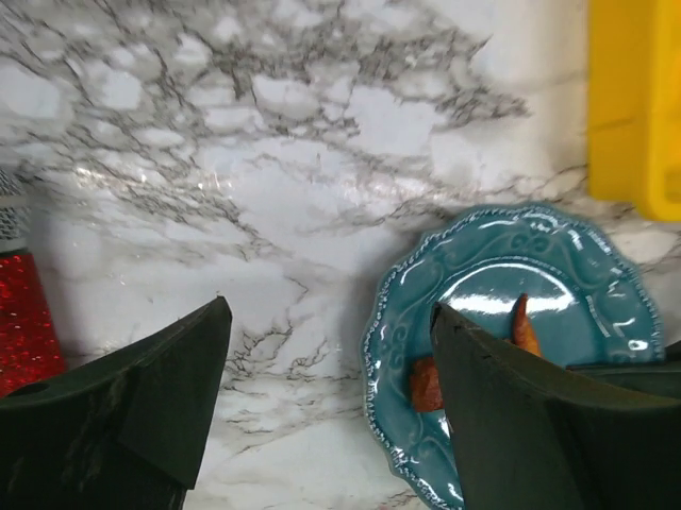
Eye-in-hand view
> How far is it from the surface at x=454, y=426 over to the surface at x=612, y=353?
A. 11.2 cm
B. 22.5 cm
B.
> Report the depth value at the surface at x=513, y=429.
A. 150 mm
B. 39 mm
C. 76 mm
C.
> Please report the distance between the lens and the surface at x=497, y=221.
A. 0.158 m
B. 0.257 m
B.
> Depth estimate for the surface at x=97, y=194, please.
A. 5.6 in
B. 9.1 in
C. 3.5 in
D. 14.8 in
B.
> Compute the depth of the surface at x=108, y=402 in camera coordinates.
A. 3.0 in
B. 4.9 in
A.
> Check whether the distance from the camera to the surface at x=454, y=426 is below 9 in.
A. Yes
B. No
A.
